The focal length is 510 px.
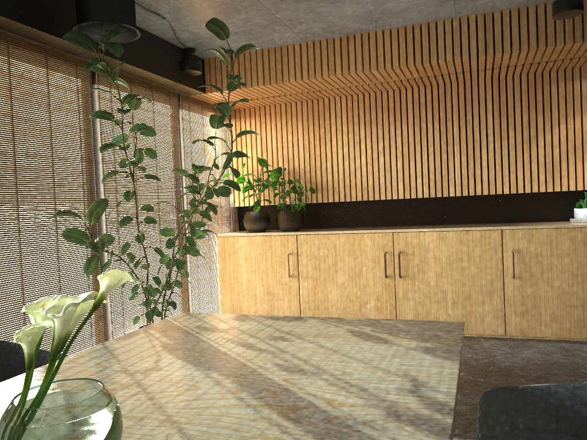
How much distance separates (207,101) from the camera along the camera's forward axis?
677 cm

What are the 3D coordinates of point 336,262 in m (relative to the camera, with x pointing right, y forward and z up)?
(0.54, 6.40, -0.53)

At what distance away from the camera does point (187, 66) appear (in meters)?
5.81

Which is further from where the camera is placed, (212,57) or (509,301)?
(212,57)

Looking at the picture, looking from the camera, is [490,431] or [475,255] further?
[475,255]

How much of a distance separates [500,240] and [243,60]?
367 cm

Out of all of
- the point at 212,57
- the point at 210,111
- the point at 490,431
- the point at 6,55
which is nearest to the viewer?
the point at 490,431

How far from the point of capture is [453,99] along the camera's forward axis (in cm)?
642

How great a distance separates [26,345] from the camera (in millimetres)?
1220

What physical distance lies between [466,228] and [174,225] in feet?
11.4

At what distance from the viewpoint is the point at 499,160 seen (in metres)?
6.26

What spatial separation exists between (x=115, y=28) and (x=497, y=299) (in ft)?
15.6

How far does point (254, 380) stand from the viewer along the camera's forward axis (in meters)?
2.02

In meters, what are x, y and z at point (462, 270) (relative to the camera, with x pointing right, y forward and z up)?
(1.96, 5.88, -0.59)

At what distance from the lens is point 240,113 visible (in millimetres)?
7477

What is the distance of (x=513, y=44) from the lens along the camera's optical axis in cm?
512

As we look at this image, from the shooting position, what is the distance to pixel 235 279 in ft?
22.6

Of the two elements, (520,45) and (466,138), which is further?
(466,138)

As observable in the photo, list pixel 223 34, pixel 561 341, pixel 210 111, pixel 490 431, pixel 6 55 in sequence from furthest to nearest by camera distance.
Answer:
pixel 210 111 → pixel 561 341 → pixel 223 34 → pixel 6 55 → pixel 490 431

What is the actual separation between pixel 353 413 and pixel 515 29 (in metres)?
4.75

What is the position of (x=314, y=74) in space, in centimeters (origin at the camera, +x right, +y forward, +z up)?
(25, 587, 168)

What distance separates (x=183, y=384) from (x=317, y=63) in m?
4.59

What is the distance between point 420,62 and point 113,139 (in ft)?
10.7
